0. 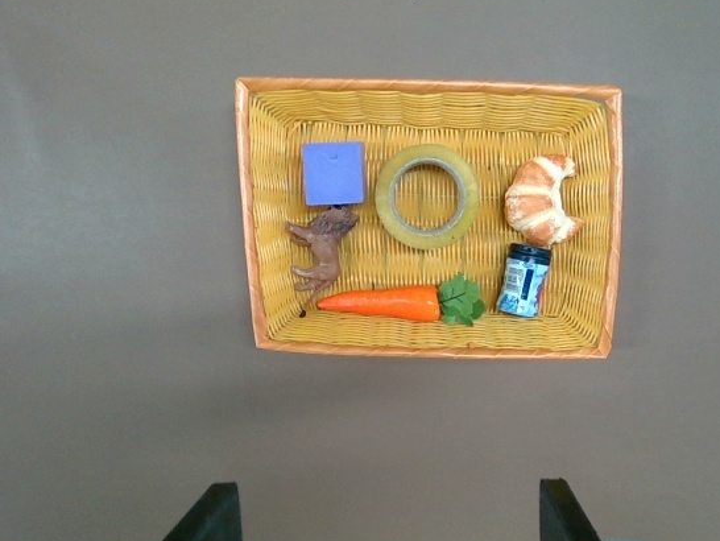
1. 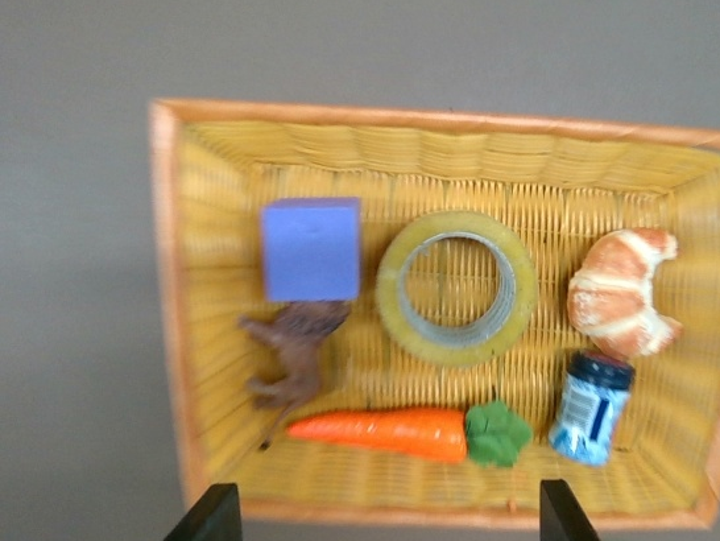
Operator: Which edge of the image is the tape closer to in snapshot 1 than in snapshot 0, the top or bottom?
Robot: bottom
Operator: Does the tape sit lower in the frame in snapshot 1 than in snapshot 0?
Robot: yes
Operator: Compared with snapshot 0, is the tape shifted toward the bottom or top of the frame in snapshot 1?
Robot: bottom
